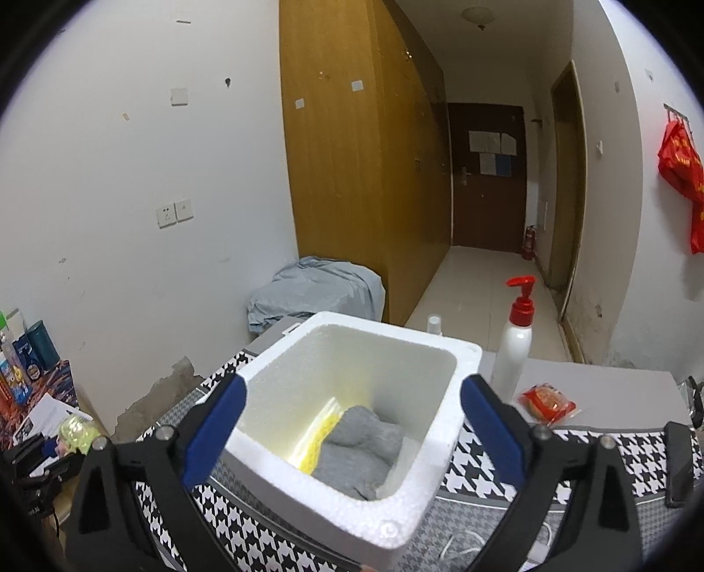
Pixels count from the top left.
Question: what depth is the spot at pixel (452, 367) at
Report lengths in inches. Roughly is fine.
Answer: 8 inches.

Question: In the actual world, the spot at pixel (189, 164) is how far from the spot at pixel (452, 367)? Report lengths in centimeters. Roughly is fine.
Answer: 121 centimeters.

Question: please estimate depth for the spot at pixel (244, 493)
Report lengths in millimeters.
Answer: 239 millimeters.

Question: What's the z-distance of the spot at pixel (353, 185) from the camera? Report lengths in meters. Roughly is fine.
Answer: 1.31 meters.

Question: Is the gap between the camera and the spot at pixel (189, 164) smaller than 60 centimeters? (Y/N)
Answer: N.

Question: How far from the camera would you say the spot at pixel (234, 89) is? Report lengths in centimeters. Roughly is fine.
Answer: 94 centimeters.

